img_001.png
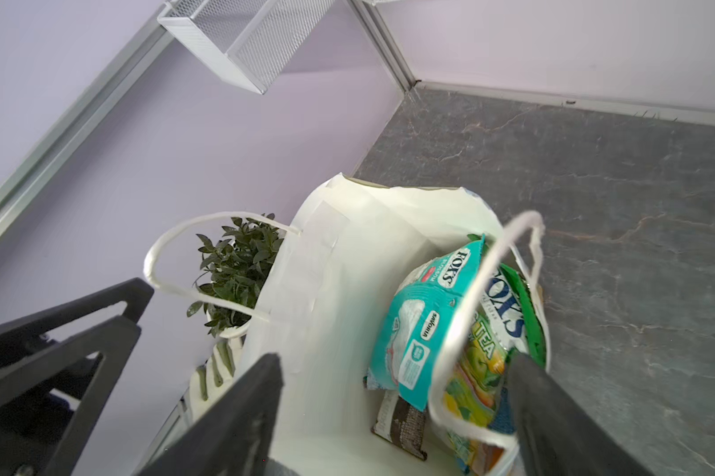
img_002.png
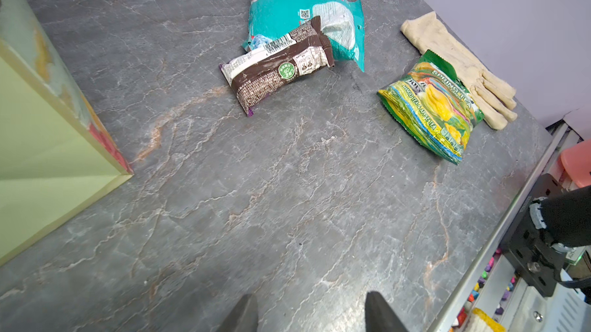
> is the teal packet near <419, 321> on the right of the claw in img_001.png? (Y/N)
Y.
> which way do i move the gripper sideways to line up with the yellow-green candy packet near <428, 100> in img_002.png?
Right.
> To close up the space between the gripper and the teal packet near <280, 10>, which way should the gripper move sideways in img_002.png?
Left.
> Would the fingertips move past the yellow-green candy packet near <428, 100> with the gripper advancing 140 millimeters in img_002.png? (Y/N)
N.
